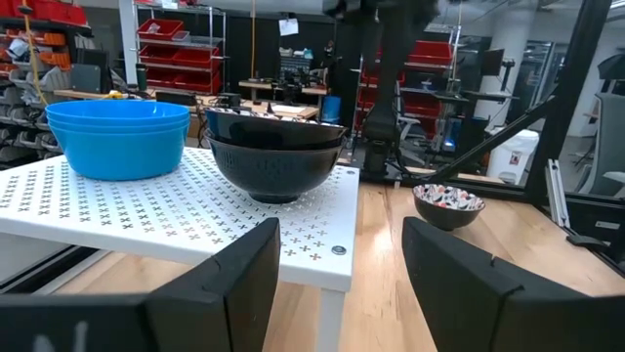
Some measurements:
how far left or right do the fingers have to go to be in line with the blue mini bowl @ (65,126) Roughly 21.3 centimeters left for the blue mini bowl @ (65,126).
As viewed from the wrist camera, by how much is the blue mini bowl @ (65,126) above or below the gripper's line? I'd say 0.9 centimeters up.
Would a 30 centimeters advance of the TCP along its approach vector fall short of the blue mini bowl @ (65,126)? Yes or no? No
